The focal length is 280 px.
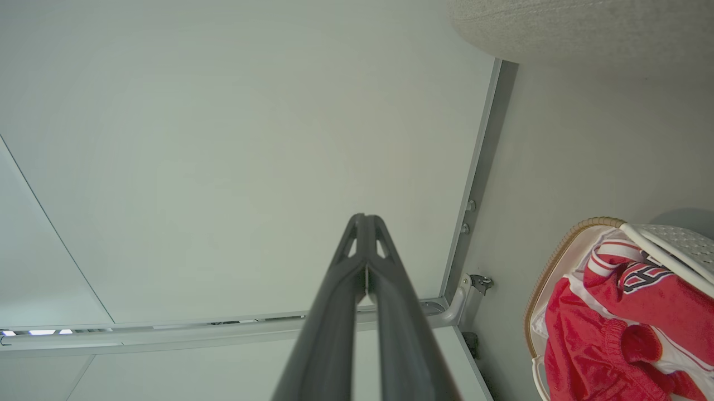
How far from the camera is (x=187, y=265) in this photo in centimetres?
88.2

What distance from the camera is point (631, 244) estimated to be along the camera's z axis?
33.2 cm

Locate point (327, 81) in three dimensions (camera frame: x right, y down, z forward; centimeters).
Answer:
(-7.3, -33.6, 66.2)

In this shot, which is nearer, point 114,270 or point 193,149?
point 193,149

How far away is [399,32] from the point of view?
62.3 cm

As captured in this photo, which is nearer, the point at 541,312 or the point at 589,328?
the point at 589,328

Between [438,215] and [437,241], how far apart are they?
0.374 ft

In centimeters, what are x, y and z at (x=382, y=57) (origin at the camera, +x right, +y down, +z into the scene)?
(5.9, -38.6, 64.8)

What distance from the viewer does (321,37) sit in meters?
0.614

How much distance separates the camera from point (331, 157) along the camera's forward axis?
2.503 feet

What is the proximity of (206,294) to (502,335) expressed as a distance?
1003 millimetres

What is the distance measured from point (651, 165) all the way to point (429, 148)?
46.7 cm

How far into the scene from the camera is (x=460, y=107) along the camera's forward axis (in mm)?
730

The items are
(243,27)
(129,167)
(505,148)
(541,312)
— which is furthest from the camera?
(505,148)

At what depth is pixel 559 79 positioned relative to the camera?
585 mm

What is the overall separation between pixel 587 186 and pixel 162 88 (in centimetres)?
93.3

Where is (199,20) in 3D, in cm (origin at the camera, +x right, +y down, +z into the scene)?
(-33.3, -42.0, 56.2)

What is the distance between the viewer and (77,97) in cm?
58.0

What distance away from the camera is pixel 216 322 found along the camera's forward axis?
1.051m

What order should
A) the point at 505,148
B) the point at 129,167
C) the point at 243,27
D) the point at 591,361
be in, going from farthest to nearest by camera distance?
the point at 505,148 > the point at 129,167 > the point at 243,27 > the point at 591,361

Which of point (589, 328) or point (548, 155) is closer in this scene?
point (589, 328)

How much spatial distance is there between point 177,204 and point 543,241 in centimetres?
96.4

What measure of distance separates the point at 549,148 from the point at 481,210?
33.5 cm
